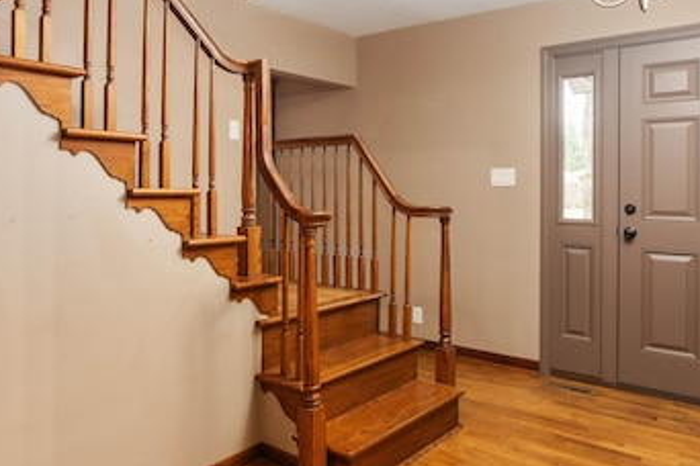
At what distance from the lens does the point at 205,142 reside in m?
3.67

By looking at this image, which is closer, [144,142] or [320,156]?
[144,142]

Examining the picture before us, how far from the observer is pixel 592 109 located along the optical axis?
368cm

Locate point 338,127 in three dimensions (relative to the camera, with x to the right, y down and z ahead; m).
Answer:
(-0.10, -0.86, 4.73)

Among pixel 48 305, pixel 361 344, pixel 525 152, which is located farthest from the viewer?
pixel 525 152

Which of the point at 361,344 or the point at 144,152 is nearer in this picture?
the point at 144,152

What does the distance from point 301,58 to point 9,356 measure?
2875 mm

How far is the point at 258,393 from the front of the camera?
2.64m

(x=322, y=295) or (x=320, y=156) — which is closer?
(x=322, y=295)

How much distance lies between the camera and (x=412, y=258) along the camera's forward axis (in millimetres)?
4439

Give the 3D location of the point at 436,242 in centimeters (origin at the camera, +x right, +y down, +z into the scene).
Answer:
(60, 5, 427)

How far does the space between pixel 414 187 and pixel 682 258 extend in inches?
68.0

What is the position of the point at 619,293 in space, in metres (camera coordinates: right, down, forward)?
(1.58, 0.34, 3.67)

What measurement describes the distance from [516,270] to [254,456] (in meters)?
2.13

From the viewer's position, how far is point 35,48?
267 cm

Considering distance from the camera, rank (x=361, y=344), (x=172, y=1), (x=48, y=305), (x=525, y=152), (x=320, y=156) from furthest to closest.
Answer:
(x=320, y=156), (x=525, y=152), (x=361, y=344), (x=172, y=1), (x=48, y=305)

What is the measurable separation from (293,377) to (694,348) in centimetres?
233

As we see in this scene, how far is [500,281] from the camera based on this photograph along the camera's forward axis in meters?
4.06

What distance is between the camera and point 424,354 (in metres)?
4.32

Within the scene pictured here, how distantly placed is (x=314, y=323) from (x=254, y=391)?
52cm

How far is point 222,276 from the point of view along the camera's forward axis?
8.03 ft

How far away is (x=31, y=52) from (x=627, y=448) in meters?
3.35

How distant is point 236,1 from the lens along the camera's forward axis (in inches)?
143
